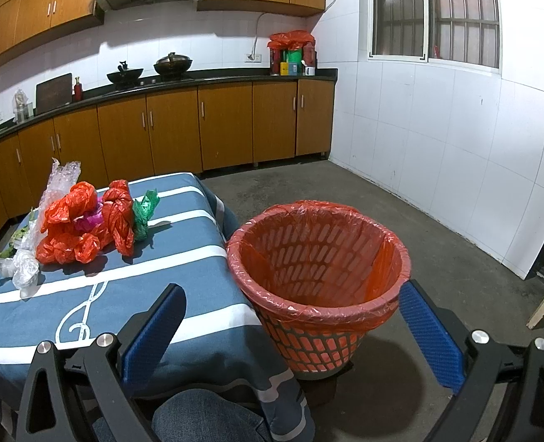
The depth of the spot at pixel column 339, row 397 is 58 cm.
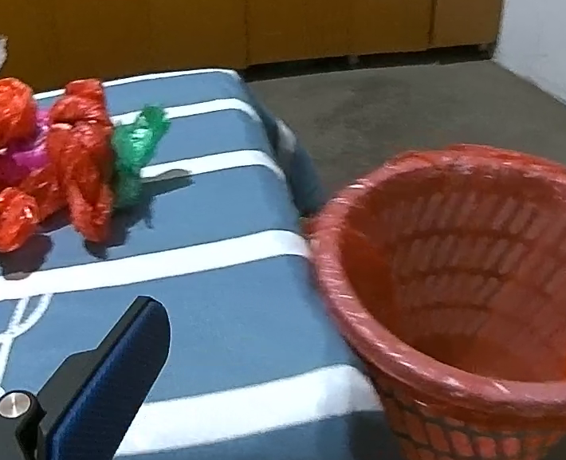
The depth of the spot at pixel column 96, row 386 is 9 cm.
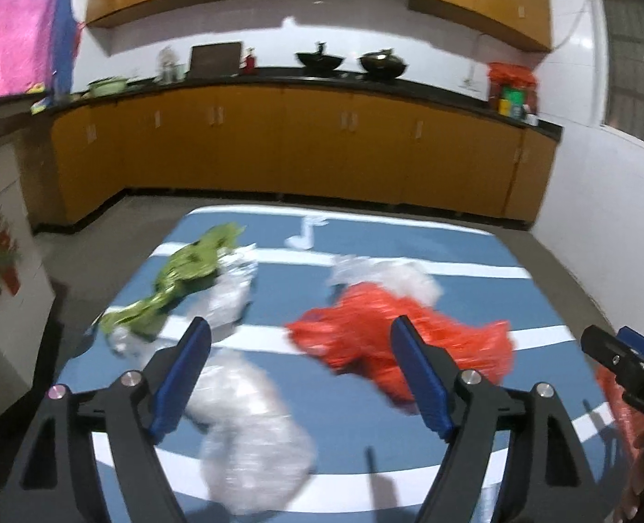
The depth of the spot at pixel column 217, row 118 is 140 cm.
